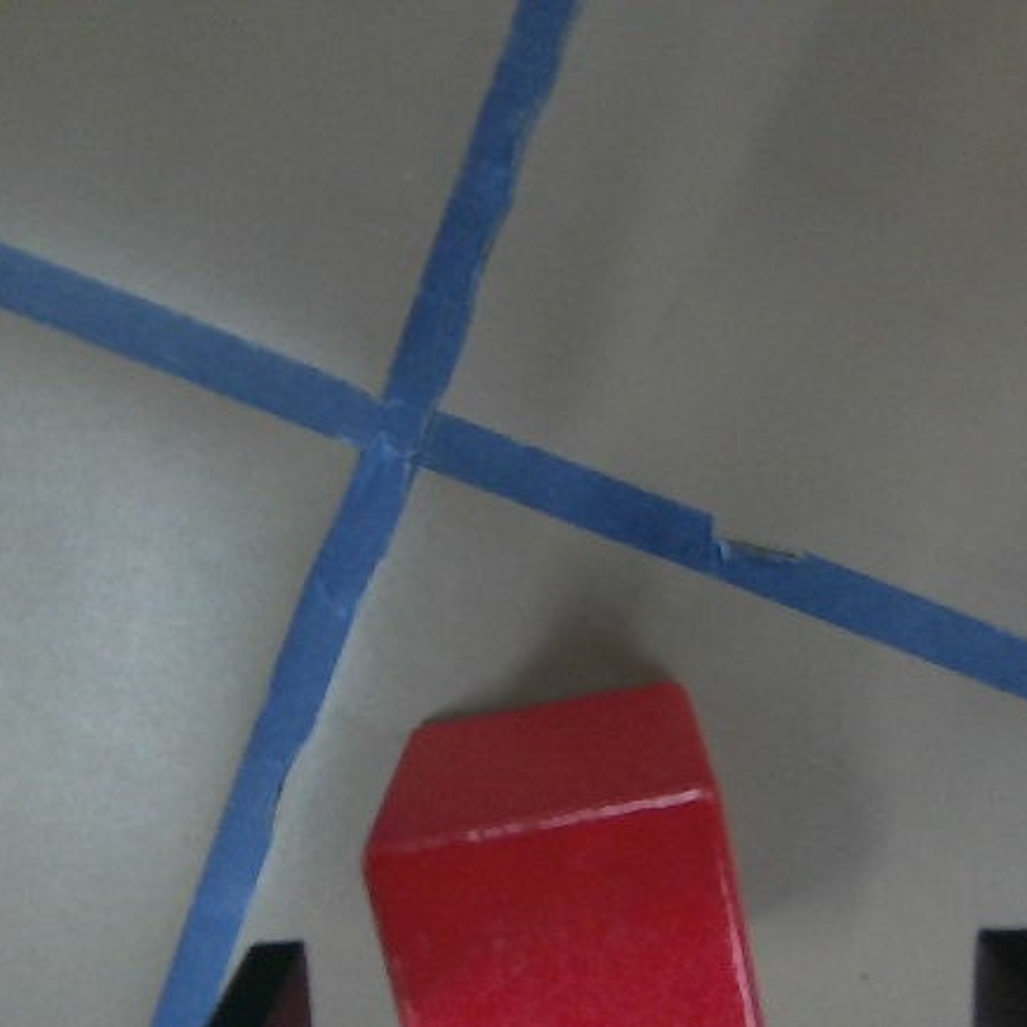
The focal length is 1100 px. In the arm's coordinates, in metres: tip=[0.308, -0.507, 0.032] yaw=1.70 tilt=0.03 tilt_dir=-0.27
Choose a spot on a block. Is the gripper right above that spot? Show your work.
Block: at (568, 933)
Going straight down, the gripper lands at: (634, 959)
Error right in the picture ≈ -0.010 m
Error up in the picture ≈ 0.010 m
Picture right, in the arm's axes = (cos(yaw), sin(yaw)) = (cos(1.70), sin(1.70)) = (-0.129, 0.992)
Picture up, in the arm's axes = (-sin(yaw), cos(yaw)) = (-0.992, -0.129)
Move = error right × picture right + error up × picture up = -0.010 × (-0.129, 0.992) + 0.010 × (-0.992, -0.129) = (-0.009, -0.011) m
Target = tip + move = (0.308, -0.507) + (-0.009, -0.011) = (0.299, -0.518) m
Length of the move = √((-0.009)² + (-0.011)²) = 0.014 m
Lined up (within 0.02 m)? 0.014 < 0.02, so yes
